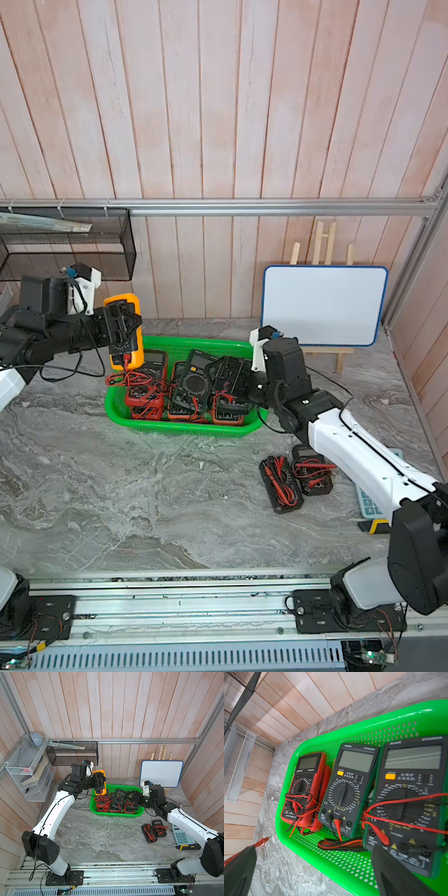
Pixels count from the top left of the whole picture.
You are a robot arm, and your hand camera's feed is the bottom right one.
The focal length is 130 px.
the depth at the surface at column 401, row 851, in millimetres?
About 165 millimetres
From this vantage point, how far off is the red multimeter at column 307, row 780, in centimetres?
About 30.8 centimetres
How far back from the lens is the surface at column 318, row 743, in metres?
About 0.328 metres
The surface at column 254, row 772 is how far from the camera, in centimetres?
About 66.1 centimetres
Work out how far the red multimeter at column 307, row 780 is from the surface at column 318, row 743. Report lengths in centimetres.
About 9.8 centimetres
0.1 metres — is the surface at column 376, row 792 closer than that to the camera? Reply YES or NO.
NO
